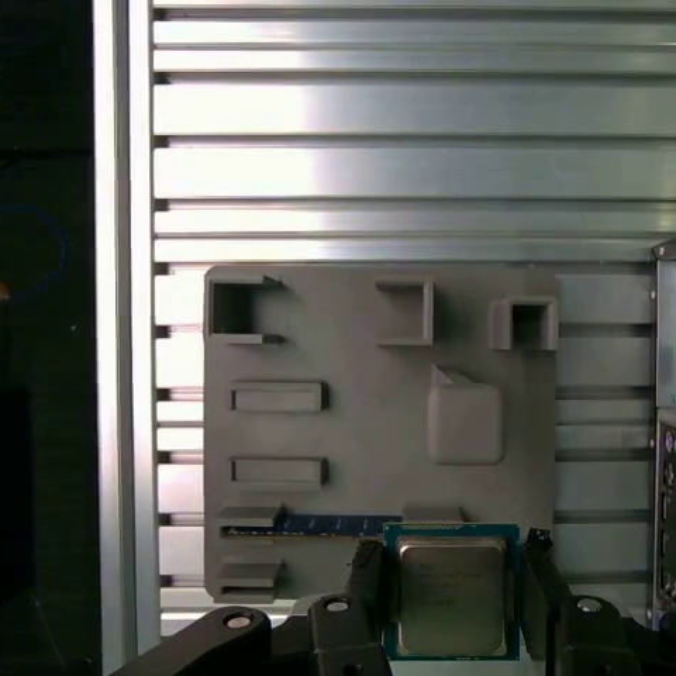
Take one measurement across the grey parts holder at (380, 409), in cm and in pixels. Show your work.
Physical span: about 21.7 cm
Edges: (204, 433), (552, 433)
Span in the image = 552 - 204 = 348 px
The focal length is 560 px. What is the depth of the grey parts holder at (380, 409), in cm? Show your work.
Distance = focal length * physical span / span in the image = 560 * 21.7 / 348 = 34.9 cm
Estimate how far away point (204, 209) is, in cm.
35.2
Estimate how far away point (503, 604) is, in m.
0.149
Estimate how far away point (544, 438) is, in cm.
35.0
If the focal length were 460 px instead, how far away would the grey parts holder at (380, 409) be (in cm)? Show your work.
Distance = focal length * physical span / span in the image = 460 * 21.7 / 348 = 28.7 cm
